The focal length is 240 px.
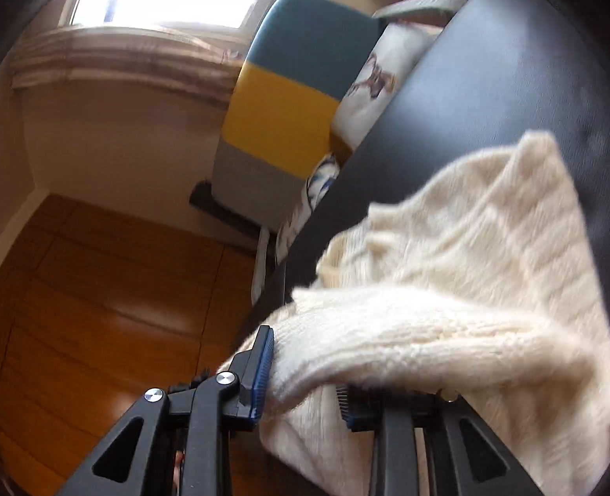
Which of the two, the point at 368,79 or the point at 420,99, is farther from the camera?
the point at 368,79

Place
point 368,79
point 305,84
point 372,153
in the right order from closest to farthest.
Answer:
point 372,153
point 368,79
point 305,84

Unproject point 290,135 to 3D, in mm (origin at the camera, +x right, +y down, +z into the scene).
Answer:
(-53, -444, 882)

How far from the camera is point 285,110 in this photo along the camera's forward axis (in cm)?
81.5

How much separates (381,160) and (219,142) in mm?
896

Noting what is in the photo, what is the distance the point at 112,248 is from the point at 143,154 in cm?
65.3

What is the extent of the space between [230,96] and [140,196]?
0.892 metres

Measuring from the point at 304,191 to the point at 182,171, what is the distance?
2.699 ft

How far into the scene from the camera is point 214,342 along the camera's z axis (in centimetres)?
123.1

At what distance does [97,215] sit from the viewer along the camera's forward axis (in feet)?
4.226

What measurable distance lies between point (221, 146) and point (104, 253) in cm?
107.2

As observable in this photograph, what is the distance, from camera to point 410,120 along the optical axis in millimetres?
248

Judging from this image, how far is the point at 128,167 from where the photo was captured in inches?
44.79

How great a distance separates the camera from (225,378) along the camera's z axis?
0.067 meters

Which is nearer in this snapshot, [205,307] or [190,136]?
[190,136]

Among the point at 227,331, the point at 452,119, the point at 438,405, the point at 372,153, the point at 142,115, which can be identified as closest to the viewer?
the point at 438,405

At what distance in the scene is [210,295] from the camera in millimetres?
1412

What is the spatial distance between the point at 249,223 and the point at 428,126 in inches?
46.98

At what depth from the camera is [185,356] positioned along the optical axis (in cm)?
109.3

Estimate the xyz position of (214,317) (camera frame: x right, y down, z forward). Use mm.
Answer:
(-545, 410, 1333)

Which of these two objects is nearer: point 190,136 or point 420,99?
point 420,99

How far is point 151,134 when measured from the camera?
1.027 meters

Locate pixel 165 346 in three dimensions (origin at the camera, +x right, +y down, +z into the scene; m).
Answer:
(-0.761, 0.520, 1.077)
